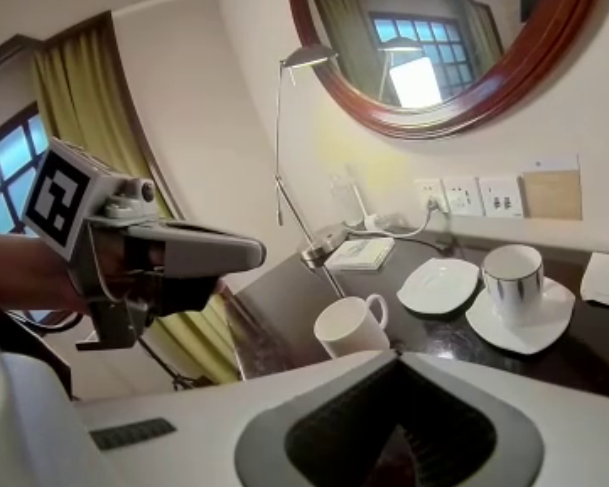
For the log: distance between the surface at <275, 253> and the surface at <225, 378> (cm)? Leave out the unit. 87.6
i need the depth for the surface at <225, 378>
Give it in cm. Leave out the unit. 162.1
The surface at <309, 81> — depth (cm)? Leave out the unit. 79.2
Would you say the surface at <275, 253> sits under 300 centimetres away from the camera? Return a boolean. True
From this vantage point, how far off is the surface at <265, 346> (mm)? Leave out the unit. 555
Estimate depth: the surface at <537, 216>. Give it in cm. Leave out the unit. 32.6
